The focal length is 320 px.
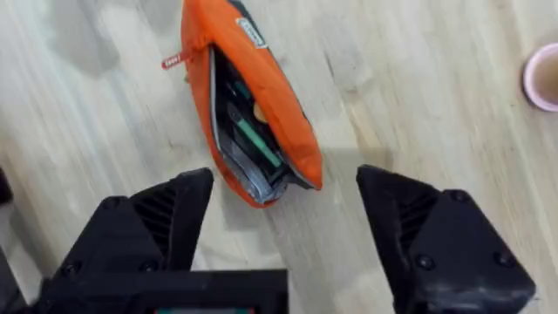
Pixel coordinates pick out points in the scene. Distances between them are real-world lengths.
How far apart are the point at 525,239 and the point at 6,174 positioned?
25.27 inches

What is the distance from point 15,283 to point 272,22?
44.4 centimetres

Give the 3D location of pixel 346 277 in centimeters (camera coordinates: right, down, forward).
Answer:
(8.0, 15.7, 40.0)

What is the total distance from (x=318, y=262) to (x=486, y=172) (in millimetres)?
236

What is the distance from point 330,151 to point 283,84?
11.2cm

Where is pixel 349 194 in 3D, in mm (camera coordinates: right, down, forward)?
(81, 52, 392)

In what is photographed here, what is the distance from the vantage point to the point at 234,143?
0.347 meters

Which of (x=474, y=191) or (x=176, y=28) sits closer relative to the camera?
(x=176, y=28)

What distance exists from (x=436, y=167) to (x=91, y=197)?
42.2 cm

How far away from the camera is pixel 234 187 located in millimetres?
306

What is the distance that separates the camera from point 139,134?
38.0 cm

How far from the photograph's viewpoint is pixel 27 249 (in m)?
0.387

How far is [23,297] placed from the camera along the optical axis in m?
0.392

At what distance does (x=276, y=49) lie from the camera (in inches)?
14.77

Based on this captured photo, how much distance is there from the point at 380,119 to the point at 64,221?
1.318 feet

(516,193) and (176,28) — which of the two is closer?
(176,28)

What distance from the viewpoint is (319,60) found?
1.238ft

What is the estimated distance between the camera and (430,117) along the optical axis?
387 mm

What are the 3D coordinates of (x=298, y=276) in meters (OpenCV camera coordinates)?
(0.020, 0.155, 0.398)

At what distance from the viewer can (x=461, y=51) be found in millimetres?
381

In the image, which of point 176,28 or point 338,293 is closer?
point 176,28
